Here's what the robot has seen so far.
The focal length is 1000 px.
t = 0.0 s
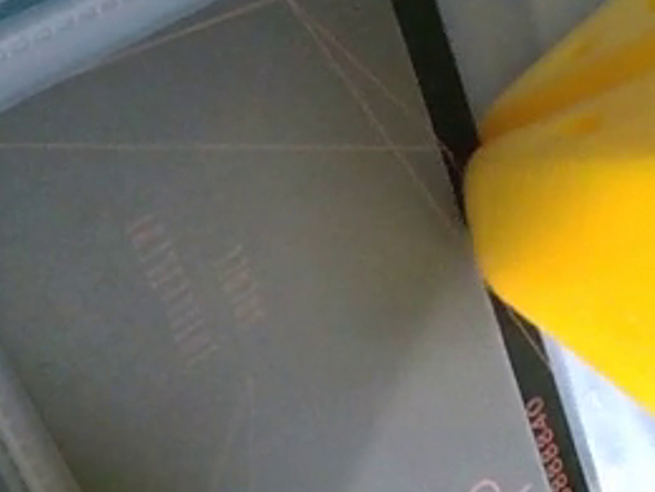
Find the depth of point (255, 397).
~9.3 cm
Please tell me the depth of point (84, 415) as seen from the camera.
~8.3 cm
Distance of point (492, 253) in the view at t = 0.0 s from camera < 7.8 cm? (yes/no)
No
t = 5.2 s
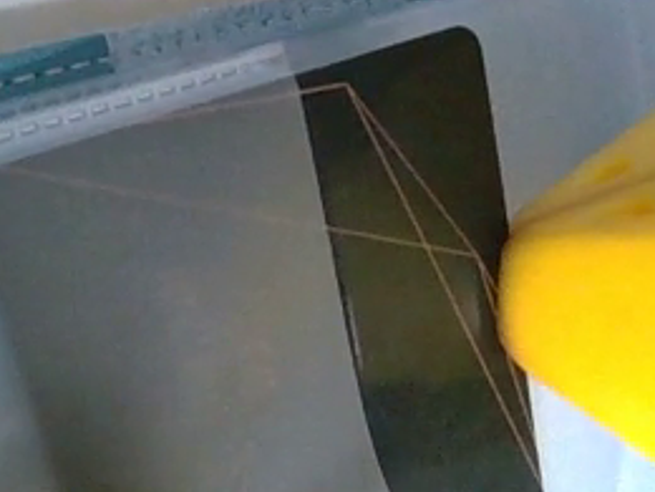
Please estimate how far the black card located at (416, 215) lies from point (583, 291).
~2.0 cm
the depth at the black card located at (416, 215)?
~11.3 cm
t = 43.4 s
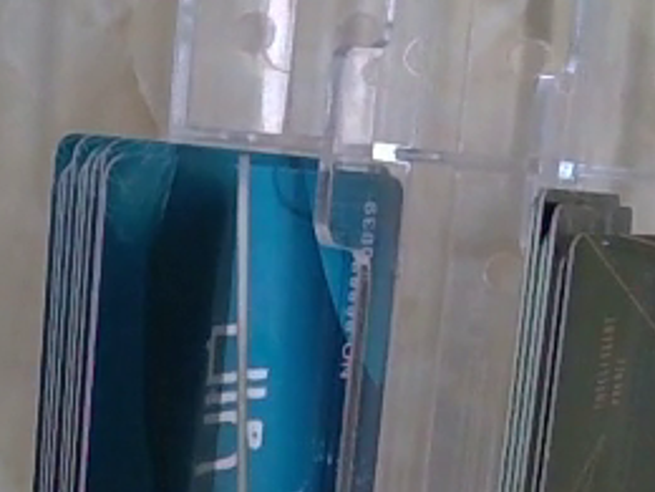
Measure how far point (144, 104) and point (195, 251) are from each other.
~12.3 cm
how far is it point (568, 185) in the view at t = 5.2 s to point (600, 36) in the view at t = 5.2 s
~3.5 cm
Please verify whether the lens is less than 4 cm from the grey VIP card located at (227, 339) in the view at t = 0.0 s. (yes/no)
No
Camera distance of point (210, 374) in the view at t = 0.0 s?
~9.0 cm
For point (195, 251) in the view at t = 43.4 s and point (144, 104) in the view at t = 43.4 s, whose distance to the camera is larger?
Point (144, 104) in the view at t = 43.4 s
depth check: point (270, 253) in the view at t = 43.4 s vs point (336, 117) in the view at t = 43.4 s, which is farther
Point (336, 117) in the view at t = 43.4 s
